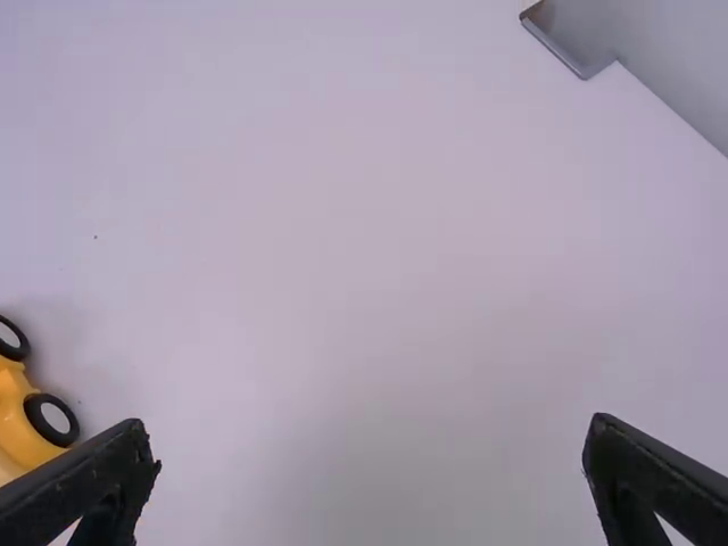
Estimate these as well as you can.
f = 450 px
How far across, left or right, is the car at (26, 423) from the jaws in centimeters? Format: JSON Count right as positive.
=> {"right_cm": -13.9}
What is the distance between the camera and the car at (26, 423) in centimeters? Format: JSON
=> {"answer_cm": 18.0}
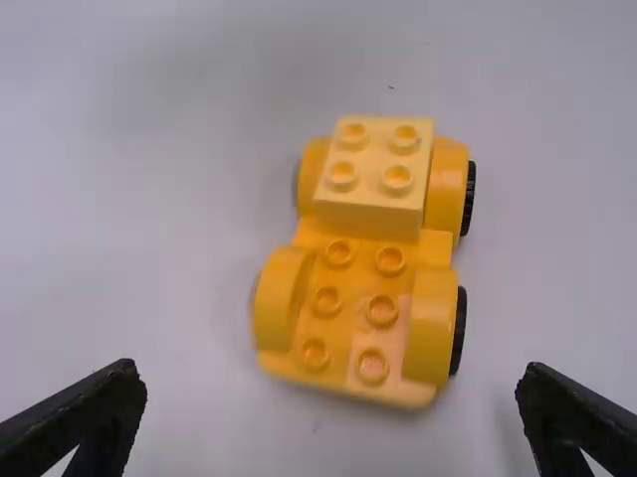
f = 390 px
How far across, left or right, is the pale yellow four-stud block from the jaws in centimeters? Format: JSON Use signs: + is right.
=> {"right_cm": 1.3}
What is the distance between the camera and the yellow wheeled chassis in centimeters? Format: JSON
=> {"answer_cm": 11.8}
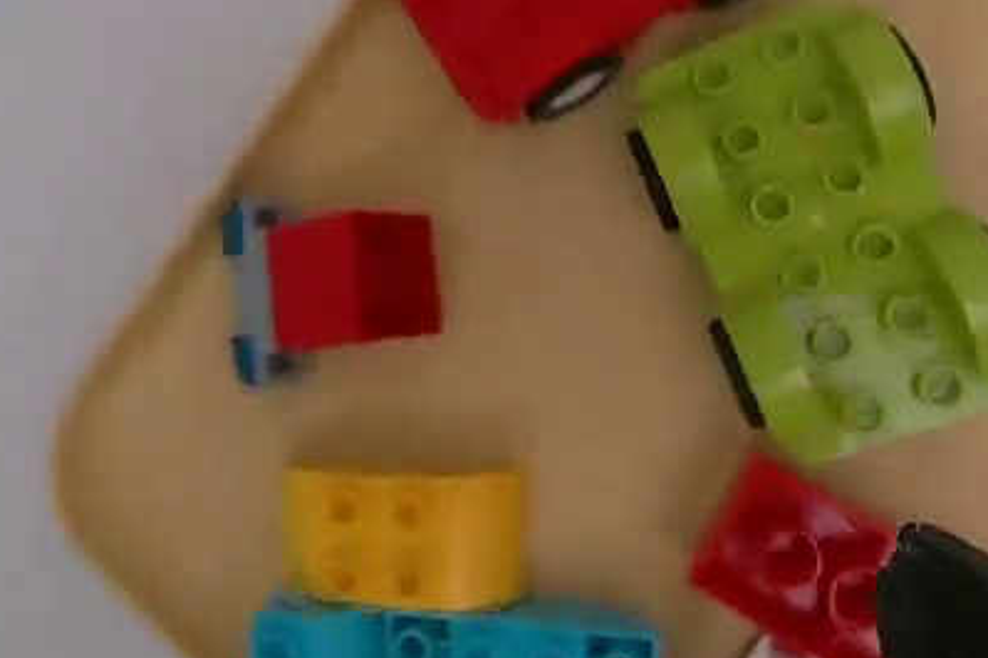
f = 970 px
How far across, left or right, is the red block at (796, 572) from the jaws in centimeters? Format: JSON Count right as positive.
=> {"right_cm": 8.5}
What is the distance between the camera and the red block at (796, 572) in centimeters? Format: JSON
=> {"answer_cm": 20.9}
